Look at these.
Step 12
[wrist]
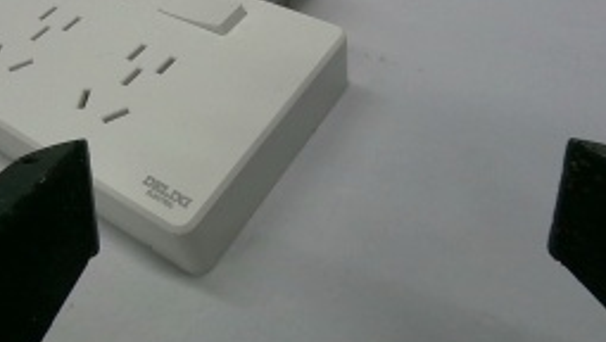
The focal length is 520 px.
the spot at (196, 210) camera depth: 13.0 cm.
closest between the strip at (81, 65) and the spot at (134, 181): The spot at (134, 181).
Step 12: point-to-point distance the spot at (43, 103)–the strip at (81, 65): 1.7 cm.
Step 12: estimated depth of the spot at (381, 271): 14.4 cm.
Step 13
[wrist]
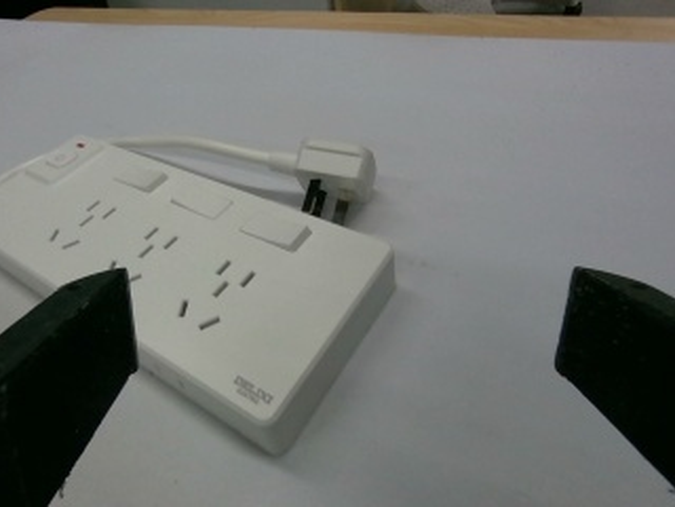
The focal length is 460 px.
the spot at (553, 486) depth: 14.3 cm.
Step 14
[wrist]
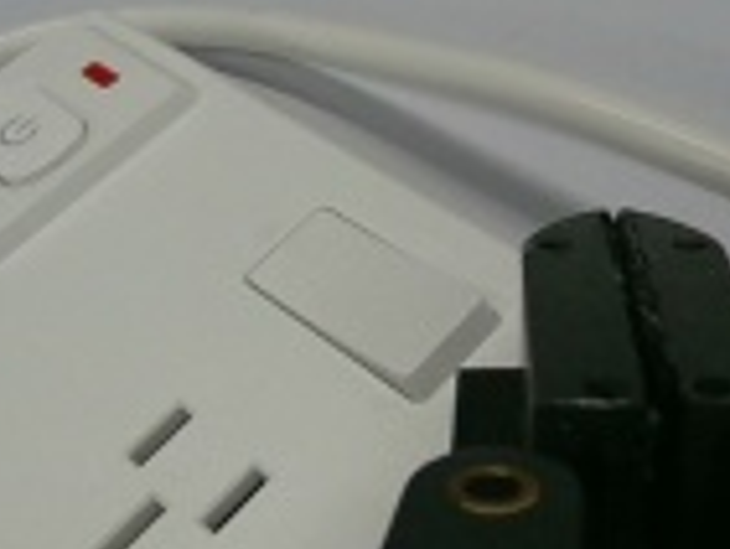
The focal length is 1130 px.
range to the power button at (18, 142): 15.8 cm.
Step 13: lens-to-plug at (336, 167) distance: 21.0 cm.
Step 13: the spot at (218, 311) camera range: 16.7 cm.
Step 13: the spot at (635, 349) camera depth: 8.0 cm.
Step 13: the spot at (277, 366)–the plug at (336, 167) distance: 9.9 cm.
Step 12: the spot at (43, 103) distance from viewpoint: 15.1 cm.
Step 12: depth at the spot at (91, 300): 14.2 cm.
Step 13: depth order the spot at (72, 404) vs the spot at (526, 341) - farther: The spot at (526, 341).
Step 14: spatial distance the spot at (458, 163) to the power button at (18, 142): 6.3 cm.
